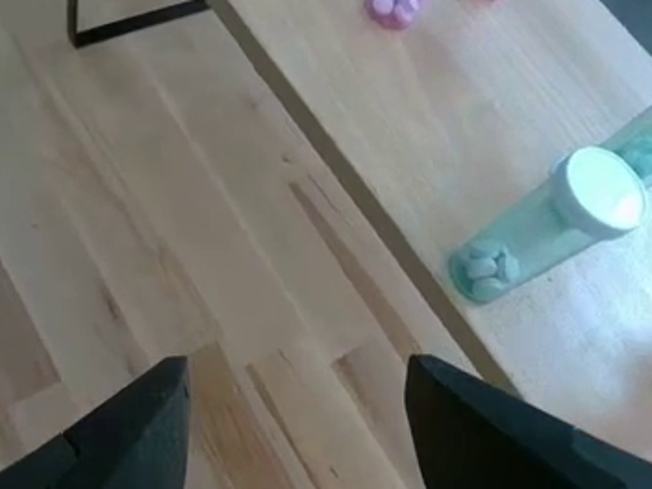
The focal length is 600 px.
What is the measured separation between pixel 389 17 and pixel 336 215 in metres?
0.16

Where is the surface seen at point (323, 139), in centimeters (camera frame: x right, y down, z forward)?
(-0.2, -3.9, 23.2)

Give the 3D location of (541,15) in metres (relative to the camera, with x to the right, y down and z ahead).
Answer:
(0.103, -0.110, 0.310)

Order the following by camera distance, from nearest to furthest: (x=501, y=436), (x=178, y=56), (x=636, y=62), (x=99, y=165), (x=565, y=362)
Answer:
(x=501, y=436) → (x=565, y=362) → (x=636, y=62) → (x=99, y=165) → (x=178, y=56)

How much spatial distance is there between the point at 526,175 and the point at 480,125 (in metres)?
0.03

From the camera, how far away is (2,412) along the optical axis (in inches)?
10.71

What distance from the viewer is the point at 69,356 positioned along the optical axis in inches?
11.64

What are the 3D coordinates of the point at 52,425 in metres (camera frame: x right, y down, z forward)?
(-0.135, 0.090, 0.279)

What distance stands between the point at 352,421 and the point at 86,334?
0.16 metres

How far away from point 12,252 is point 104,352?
0.07 m

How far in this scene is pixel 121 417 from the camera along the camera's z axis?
75 millimetres

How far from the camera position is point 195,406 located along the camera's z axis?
311mm

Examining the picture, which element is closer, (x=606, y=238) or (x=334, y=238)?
(x=606, y=238)

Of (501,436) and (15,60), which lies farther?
(15,60)

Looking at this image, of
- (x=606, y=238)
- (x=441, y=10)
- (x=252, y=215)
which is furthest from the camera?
(x=252, y=215)

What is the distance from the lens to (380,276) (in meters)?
0.39

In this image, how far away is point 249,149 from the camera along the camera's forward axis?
1.297 feet

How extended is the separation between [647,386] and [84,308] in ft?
0.85

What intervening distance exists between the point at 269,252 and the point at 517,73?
0.550 ft

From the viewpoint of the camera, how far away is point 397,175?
231 mm

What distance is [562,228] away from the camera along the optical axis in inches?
7.19

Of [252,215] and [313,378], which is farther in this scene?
[252,215]

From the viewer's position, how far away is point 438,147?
0.806 feet
